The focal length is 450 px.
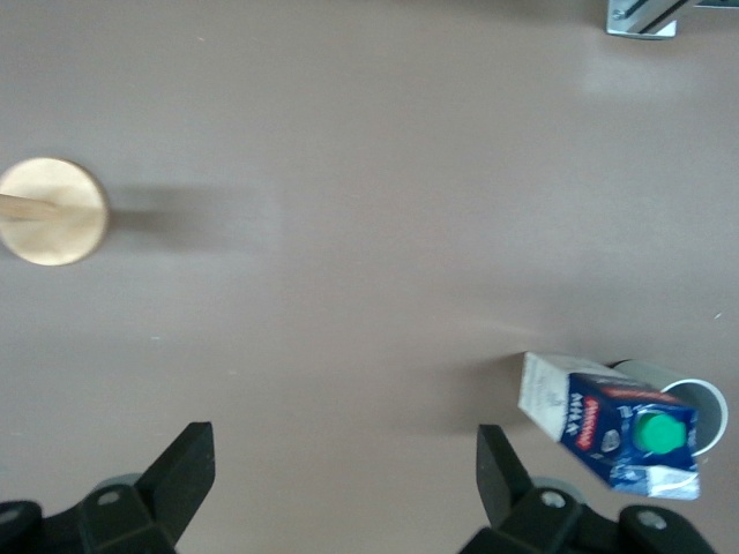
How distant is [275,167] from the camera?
1.740ft

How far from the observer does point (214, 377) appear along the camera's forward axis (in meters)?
0.545

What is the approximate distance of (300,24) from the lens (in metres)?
0.520

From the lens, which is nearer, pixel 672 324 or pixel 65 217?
pixel 65 217

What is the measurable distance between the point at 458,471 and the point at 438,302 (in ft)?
0.704

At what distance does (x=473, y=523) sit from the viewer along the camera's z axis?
0.564m

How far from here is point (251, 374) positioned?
0.546 meters

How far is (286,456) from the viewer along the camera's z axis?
0.553 m

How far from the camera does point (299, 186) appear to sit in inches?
20.96

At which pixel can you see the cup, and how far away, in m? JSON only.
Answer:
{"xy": [707, 398], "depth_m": 0.477}

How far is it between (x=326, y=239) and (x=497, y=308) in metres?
0.224

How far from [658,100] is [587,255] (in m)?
0.204

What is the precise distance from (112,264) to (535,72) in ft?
1.823

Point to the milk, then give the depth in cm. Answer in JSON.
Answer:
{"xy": [612, 421], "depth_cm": 36.7}

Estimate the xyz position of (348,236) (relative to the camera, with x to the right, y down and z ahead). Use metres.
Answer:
(-0.030, -0.055, 0.537)

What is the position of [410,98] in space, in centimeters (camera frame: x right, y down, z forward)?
(4.4, -21.7, 52.8)

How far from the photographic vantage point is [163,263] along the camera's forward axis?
1.755 feet
